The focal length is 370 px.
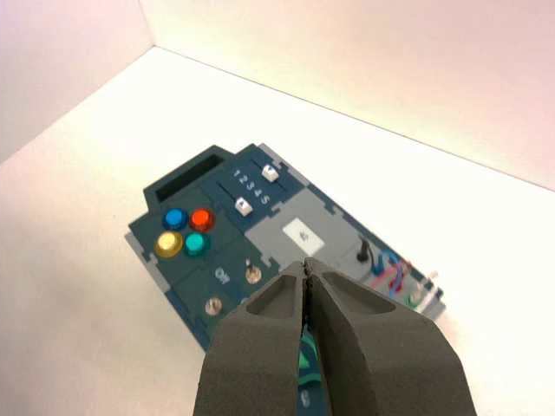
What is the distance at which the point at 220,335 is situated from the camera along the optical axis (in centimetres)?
7.8

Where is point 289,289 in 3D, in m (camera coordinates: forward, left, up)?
(0.107, -0.003, -0.023)

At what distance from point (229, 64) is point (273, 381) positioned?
2.472 ft

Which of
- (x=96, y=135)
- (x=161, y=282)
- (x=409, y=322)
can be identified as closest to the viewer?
(x=409, y=322)

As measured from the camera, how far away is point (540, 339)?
422 millimetres

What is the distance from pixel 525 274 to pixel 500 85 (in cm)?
24.8

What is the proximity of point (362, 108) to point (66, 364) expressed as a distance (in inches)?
22.45

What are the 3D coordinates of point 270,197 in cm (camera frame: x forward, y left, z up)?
(46.2, 0.8, 1.4)

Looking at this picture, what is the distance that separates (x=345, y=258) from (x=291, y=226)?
7.3 centimetres

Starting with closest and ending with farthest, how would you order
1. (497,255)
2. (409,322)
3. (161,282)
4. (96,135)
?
(409,322) < (161,282) < (497,255) < (96,135)

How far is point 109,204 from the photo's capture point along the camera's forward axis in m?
0.592

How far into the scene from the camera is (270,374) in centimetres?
7.0

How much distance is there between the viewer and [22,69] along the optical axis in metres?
0.636

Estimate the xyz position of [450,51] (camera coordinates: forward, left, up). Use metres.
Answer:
(0.478, -0.228, 0.206)

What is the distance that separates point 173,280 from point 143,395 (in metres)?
0.143

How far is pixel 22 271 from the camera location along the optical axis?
1.751 feet

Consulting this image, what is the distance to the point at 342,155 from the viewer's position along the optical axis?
608mm

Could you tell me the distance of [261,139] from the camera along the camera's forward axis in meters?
0.645

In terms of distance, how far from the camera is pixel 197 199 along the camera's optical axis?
0.470m

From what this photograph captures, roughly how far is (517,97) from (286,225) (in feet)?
1.131

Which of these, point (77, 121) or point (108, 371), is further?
point (77, 121)

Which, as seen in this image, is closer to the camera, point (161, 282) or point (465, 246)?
point (161, 282)

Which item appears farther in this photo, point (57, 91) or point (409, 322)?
point (57, 91)
